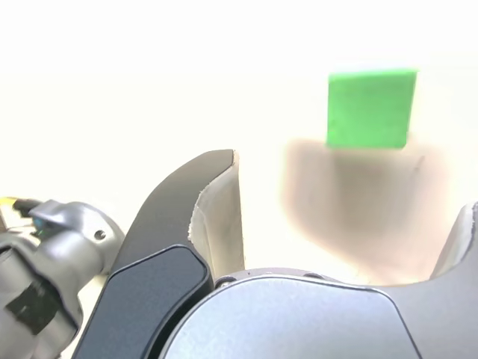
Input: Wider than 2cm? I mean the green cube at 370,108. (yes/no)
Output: Yes.
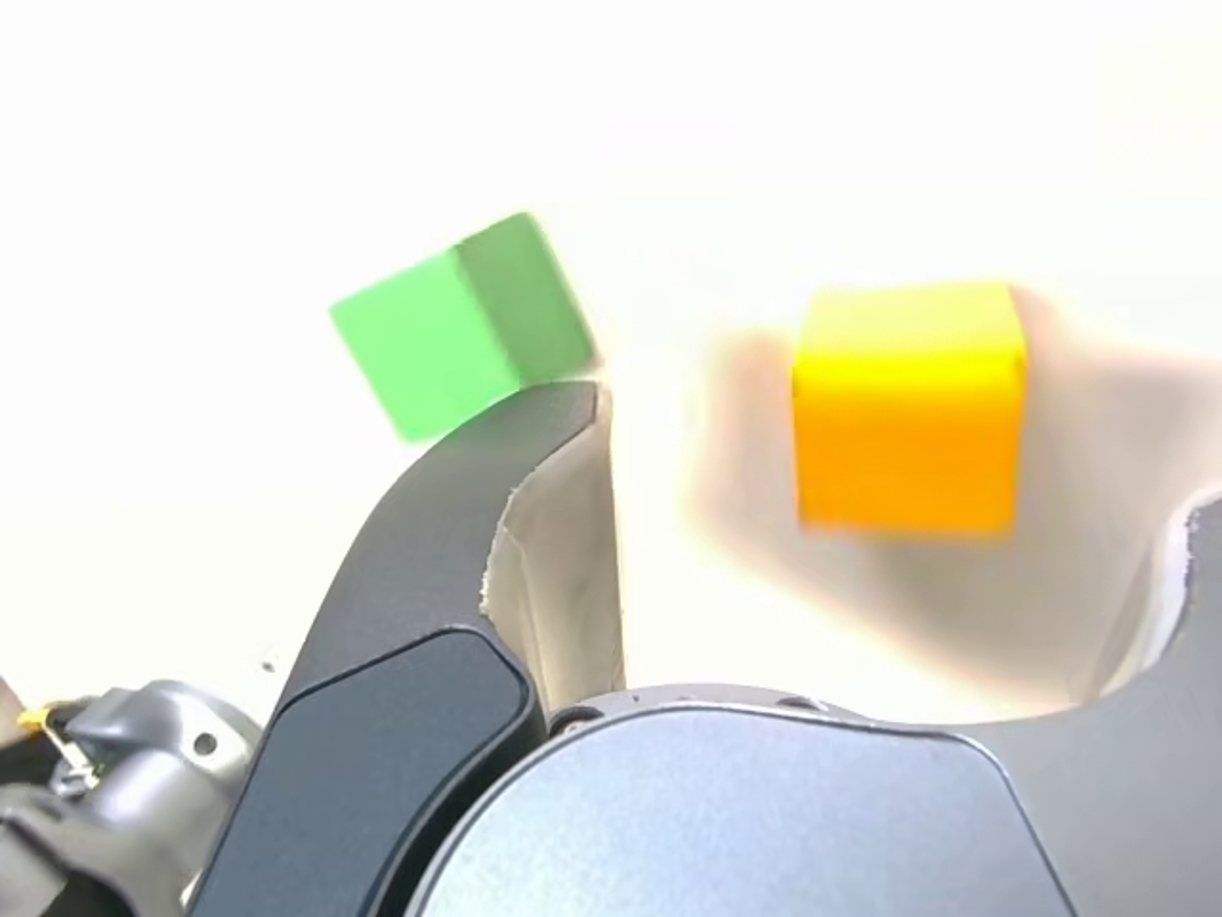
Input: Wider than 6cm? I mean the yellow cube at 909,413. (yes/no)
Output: No.
